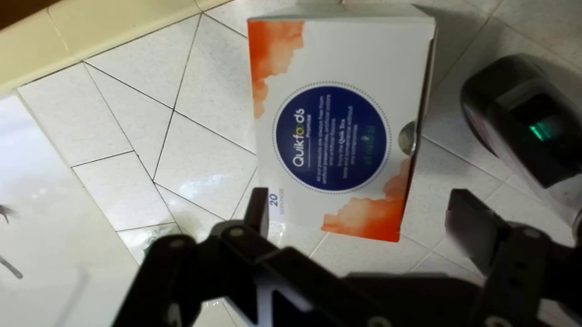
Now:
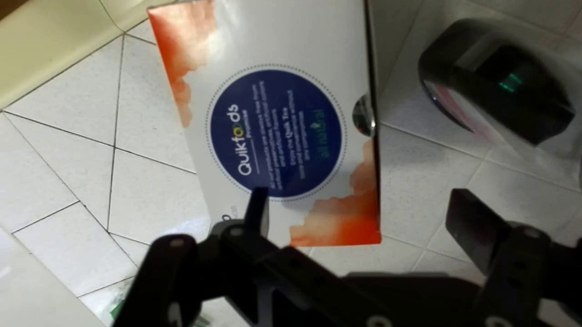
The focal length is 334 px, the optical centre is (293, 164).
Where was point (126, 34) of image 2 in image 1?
[204, 14]
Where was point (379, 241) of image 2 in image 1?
[397, 240]
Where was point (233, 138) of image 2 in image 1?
[294, 135]
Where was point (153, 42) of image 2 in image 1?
[226, 25]
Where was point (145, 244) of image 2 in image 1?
[183, 198]
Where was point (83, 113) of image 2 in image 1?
[152, 76]
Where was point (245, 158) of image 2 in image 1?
[301, 153]
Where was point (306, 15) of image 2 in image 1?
[378, 50]
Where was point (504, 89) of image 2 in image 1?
[532, 133]
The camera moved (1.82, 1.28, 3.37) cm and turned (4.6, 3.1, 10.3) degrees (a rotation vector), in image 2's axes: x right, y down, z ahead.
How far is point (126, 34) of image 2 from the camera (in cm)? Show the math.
In image 1: (204, 14)
Lens distortion: small
With the camera's turn undone = (204, 14) rotated by (-4.6, -3.1, -10.3) degrees = (165, 62)
Parallax in x = 165 - 126 = 39 px
Pixels from centre = 165 - 293 = -128 px
Depth = (focal length × move right - pixels from centre × move ahead) / parallax = (334 × 1.82 - (-128) × 3.37) / 39 = (607.88 - (-431.36)) / 39 = 1039.24 / 39 = 26.6 cm
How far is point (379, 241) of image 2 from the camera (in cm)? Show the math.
In image 1: (397, 240)
Lens distortion: small
With the camera's turn undone = (397, 240) rotated by (-4.6, -3.1, -10.3) degrees = (394, 249)
Parallax in x = 394 - 379 = 15 px
Pixels from centre = 394 - 293 = 101 px
Depth = (focal length × move right - pixels from centre × move ahead) / parallax = (334 × 1.82 - 101 × 3.37) / 15 = (607.88 - 340.37) / 15 = 267.51 / 15 = 17.8 cm
